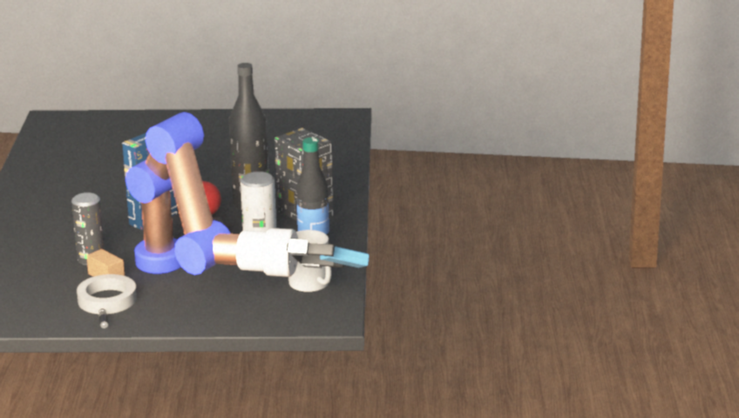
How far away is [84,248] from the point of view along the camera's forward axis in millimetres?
3343

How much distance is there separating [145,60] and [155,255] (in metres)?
2.53

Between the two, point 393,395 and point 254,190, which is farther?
point 393,395

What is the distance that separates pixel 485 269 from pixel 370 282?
33.7 cm

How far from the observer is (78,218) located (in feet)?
10.88

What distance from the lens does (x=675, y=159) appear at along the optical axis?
18.545 feet

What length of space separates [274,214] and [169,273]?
0.825 feet

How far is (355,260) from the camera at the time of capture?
3072mm

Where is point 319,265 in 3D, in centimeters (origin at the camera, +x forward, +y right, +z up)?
(312.8, -9.0, -10.0)

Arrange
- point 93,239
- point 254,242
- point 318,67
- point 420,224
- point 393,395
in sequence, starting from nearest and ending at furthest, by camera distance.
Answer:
1. point 254,242
2. point 93,239
3. point 393,395
4. point 420,224
5. point 318,67

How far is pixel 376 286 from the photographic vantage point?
16.221 ft

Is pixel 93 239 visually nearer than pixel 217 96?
Yes

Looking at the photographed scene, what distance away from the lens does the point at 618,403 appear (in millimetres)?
4379

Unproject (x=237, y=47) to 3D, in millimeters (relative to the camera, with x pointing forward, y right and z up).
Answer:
(5695, -429, 526)

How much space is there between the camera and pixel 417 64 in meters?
5.63

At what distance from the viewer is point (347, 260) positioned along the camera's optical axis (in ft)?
10.05

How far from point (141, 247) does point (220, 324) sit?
29.2 centimetres
